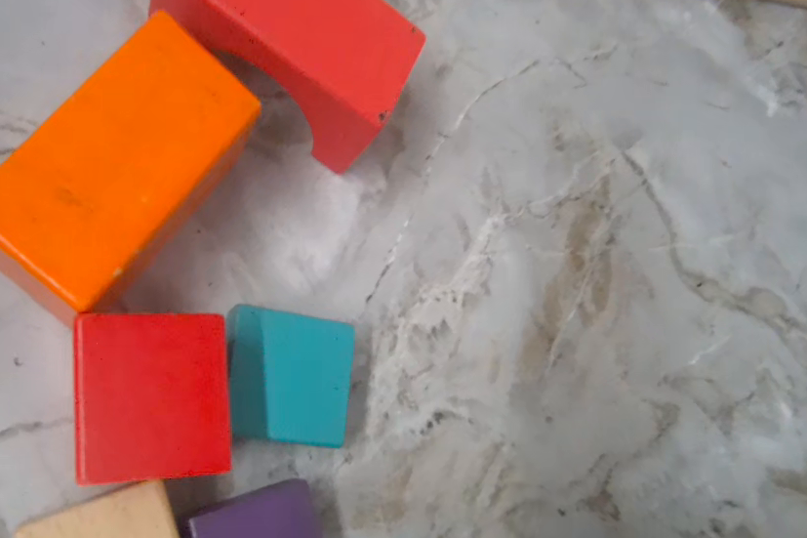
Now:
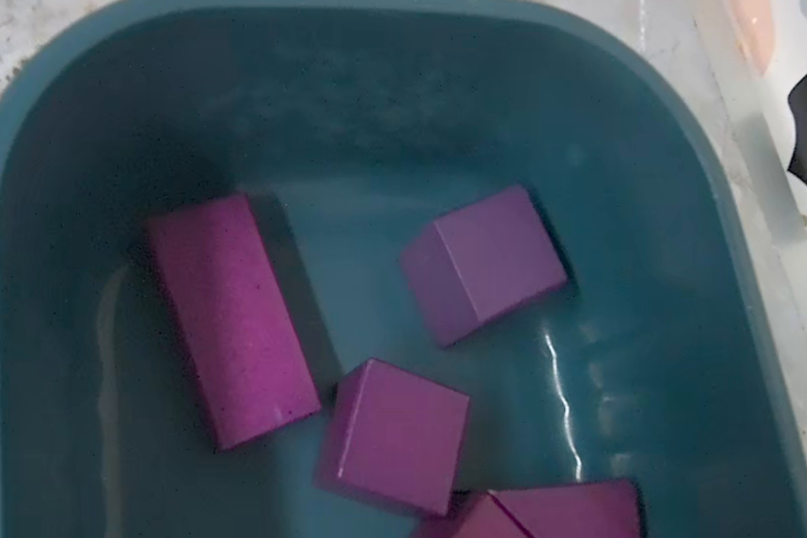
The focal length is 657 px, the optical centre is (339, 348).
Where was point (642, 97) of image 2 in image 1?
out of view
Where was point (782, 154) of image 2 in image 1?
out of view
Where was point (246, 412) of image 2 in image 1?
out of view
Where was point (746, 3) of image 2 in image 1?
out of view
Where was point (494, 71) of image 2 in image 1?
out of view
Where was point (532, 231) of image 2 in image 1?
out of view
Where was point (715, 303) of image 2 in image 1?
out of view
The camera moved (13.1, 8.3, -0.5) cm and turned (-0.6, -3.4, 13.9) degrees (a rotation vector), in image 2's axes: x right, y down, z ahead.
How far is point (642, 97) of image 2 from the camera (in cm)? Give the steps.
Match in image 1: out of view, so can't triangulate
Depth by eye ≈ 15.7 cm
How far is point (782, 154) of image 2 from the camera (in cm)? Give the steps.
Match in image 1: out of view, so can't triangulate
Depth by eye ≈ 28.3 cm
